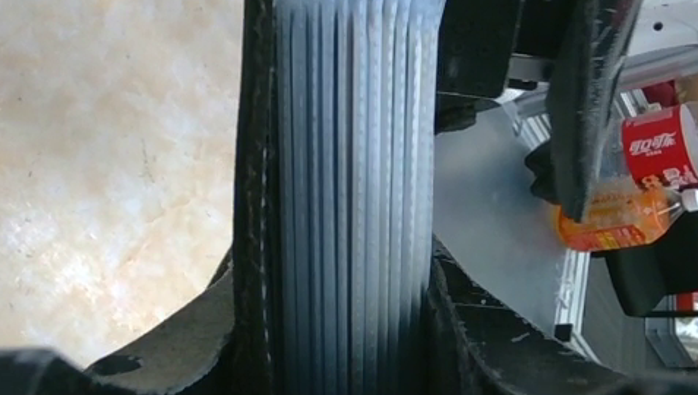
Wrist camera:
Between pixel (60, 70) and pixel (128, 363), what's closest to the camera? pixel (128, 363)
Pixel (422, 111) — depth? 9 cm
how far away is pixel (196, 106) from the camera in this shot 50 cm
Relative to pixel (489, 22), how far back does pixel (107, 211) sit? 21 cm
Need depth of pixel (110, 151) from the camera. 44 cm
